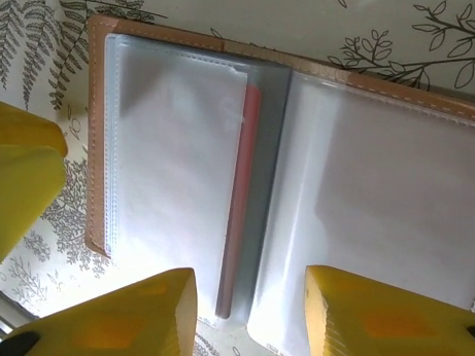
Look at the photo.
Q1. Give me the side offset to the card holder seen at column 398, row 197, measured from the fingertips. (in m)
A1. It's 0.038 m to the right.

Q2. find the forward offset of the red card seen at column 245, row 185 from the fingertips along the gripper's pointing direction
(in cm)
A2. 3.7 cm ahead.

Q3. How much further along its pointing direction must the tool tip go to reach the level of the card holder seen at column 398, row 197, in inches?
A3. 0.6 in from the fingertips.

